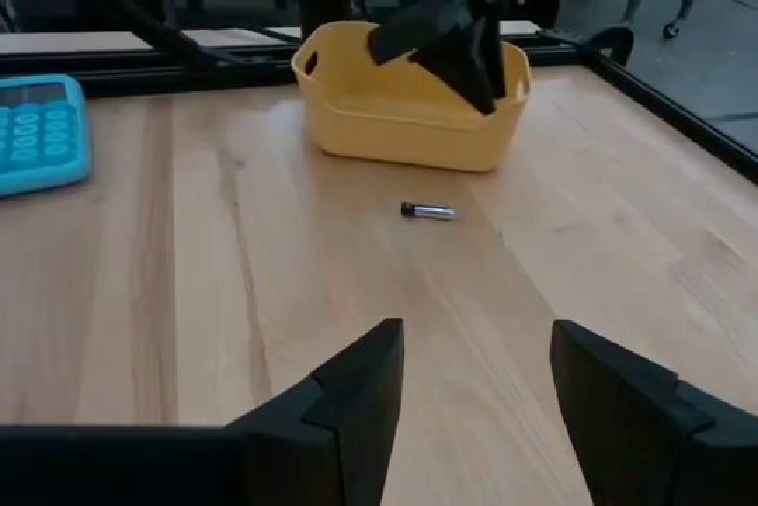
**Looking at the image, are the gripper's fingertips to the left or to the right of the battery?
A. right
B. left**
A.

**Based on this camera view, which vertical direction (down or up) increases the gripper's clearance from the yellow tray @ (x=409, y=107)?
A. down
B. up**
A.

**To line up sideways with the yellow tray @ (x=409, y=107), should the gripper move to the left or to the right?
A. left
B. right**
A.

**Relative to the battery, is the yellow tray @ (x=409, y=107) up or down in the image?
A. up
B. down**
A.

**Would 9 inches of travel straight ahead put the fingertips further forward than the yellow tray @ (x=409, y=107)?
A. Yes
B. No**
B.

